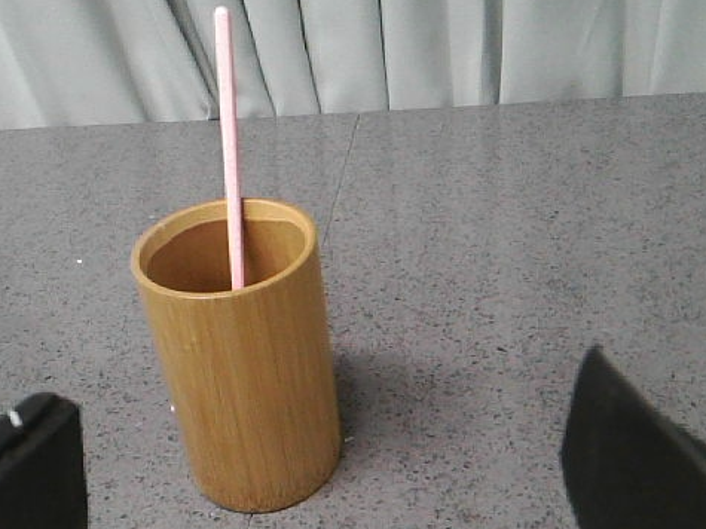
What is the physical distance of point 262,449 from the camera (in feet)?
1.097

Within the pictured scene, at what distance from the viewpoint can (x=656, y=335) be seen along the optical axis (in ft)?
1.442

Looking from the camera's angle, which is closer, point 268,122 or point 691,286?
point 691,286

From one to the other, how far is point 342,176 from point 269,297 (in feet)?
1.174

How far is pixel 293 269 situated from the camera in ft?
0.975

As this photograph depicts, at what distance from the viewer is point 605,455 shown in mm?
104

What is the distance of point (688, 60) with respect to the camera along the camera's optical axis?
0.690 meters

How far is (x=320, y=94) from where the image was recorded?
0.747 metres

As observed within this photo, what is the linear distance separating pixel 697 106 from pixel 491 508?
0.488 meters

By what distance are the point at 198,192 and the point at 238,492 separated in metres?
0.348

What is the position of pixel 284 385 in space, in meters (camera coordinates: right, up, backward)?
(-0.030, -0.053, -0.319)

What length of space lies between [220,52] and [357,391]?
20.1 centimetres

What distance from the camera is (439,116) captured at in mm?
721

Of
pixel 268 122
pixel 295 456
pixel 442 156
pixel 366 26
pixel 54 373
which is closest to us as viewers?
pixel 295 456

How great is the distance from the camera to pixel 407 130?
703mm

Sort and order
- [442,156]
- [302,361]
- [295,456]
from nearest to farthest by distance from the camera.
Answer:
1. [302,361]
2. [295,456]
3. [442,156]

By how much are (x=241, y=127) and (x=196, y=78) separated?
0.219 ft

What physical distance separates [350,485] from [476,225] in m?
0.250

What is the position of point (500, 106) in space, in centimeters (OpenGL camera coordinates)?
(14.4, 15.6, -72.8)

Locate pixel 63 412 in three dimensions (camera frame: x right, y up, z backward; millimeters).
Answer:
(-43, -22, -106)

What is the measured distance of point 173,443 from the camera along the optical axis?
1.310 feet

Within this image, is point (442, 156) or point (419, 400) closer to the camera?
point (419, 400)

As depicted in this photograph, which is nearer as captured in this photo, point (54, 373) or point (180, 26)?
point (54, 373)
